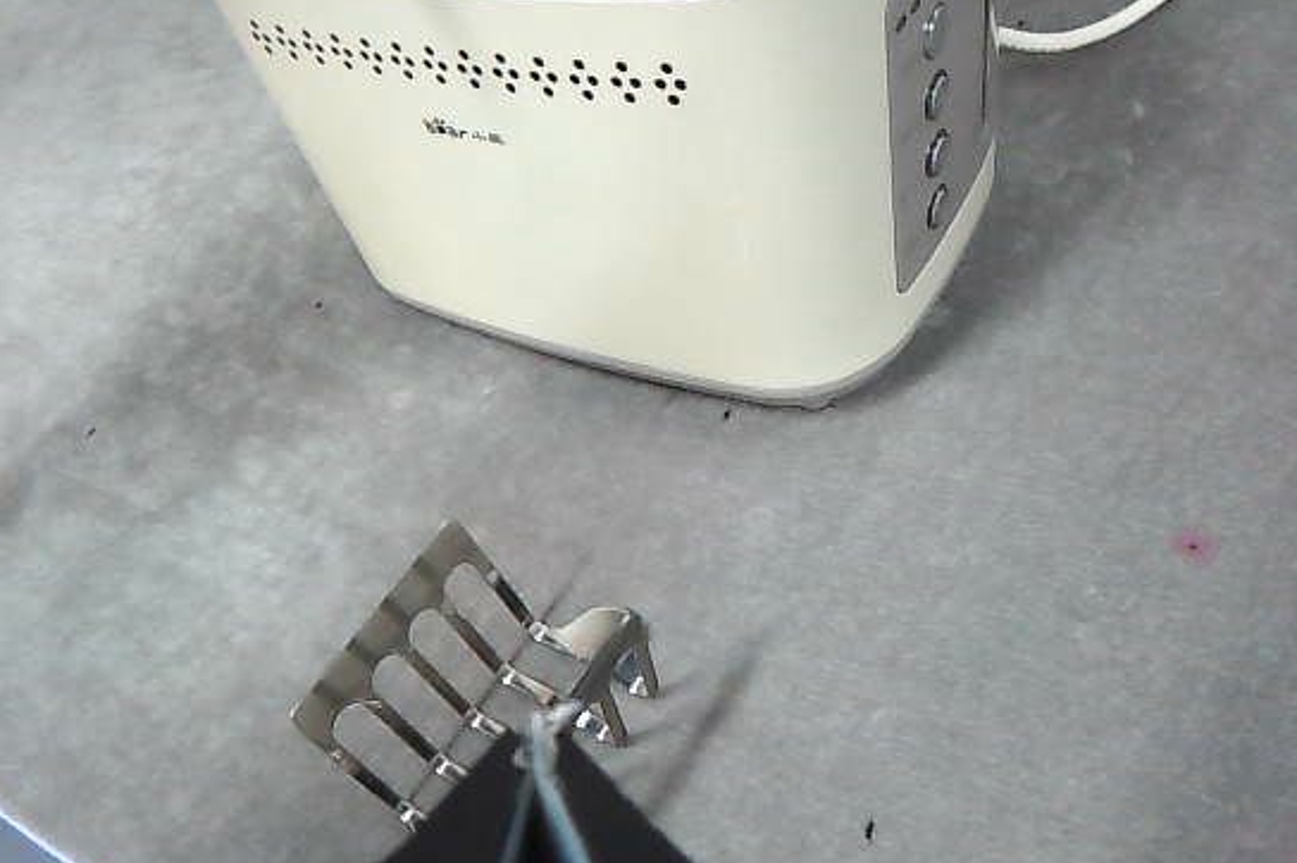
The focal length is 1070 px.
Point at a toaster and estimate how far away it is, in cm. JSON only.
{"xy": [711, 182], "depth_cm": 30.6}
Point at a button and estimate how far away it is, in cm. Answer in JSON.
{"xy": [940, 87], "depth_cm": 31.1}
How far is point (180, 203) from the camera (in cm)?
58.6
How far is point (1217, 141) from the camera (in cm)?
40.7
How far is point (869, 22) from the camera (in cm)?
27.1
